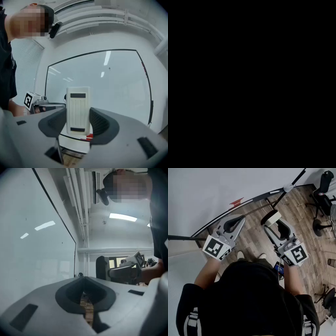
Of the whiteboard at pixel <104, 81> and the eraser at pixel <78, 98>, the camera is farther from the whiteboard.
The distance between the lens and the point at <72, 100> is 10.9 cm.
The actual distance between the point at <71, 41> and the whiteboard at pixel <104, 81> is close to 144.2 cm.
